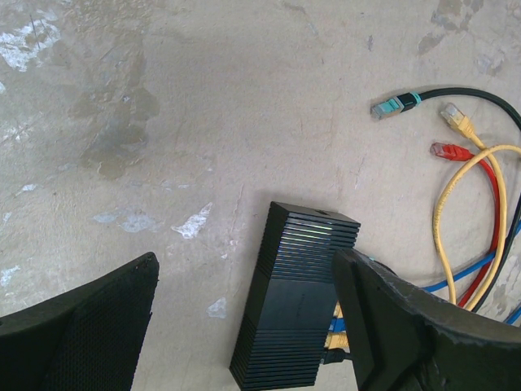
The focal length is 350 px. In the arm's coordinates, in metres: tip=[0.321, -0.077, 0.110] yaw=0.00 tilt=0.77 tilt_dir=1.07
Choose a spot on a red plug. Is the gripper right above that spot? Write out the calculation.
Red plug: pixel (453, 152)
Spot straight below the gripper: (195, 209)
Offset right in the image ≈ 0.241 m
Offset up in the image ≈ 0.035 m
Image right, in the arm's axes = (cos(yaw), sin(yaw)) = (cos(0.00), sin(0.00)) = (1.000, 0.000)
Image up, in the arm's axes = (-sin(yaw), cos(yaw)) = (0.000, 1.000)
Move = offset right × image right + offset up × image up = 0.241 × (1.000, 0.000) + 0.035 × (0.000, 1.000) = (0.241, 0.035) m
New position = tip + move = (0.321, -0.077) + (0.241, 0.035) = (0.562, -0.042) m
Distance to move = √(0.241² + 0.035²) = 0.244 m
Lined up (within 0.02 m)? 0.244 ≥ 0.02, so no
